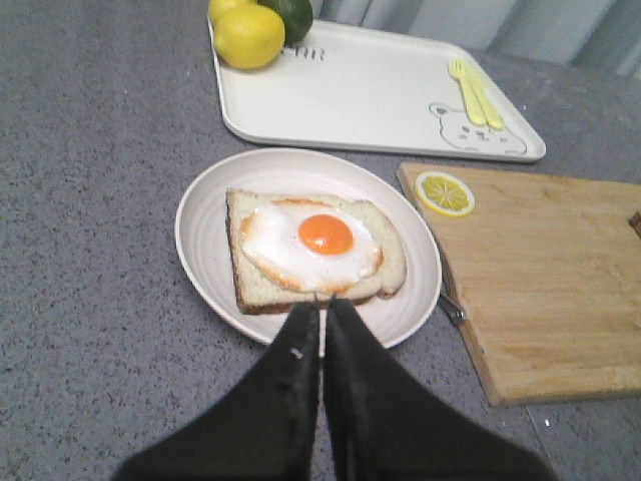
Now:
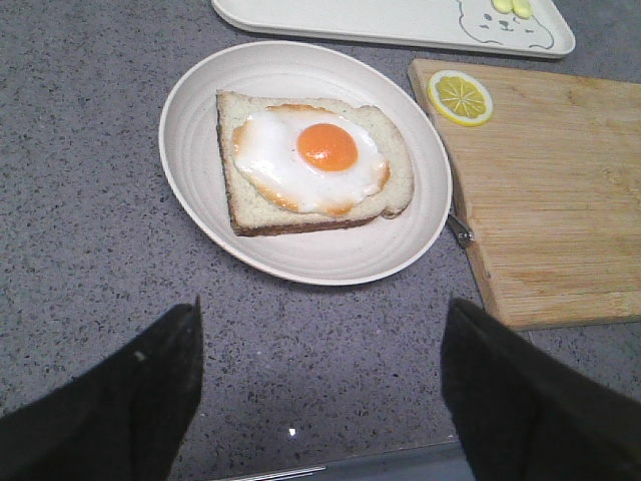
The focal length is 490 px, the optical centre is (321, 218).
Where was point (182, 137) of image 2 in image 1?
[195, 228]
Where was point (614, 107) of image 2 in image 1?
[587, 201]
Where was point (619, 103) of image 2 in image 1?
[591, 198]
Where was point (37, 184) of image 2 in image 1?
[62, 270]
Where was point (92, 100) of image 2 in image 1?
[116, 199]
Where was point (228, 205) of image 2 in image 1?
[235, 286]
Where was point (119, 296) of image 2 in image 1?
[131, 370]
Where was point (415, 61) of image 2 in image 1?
[402, 164]
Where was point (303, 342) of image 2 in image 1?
hidden
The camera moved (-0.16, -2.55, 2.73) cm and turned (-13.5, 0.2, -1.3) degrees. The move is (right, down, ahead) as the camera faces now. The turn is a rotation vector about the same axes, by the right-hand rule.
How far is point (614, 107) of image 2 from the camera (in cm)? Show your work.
Match in image 1: (587, 201)
Lens distortion: small
Corrected for the turn = (587, 201) rotated by (13.5, -0.2, 1.3) degrees = (596, 89)
Disparity in x = 596 - 614 = -18 px
Pixels from centre = 596 - 321 = 275 px
Depth = (focal length * move right - pixels from centre * move ahead) / disparity = (490 * (-0.16) - 275 * 2.73) / (-18) = (-78.4 - 750.75) / (-18) = -829.15 / (-18) = 46.1 cm
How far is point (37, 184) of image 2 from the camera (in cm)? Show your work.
Match in image 1: (62, 270)
Lens distortion: small
Corrected for the turn = (62, 270) rotated by (13.5, -0.2, 1.3) degrees = (59, 148)
Disparity in y = 148 - 184 = -36 px
Pixels from centre = 148 - 218 = -70 px
Depth = (focal length * move down - pixels from centre * move ahead) / disparity = (490 * (-2.55) - (-70) * 2.73) / (-36) = (-1249.5 - (-191.1)) / (-36) = -1058.4 / (-36) = 29.4 cm
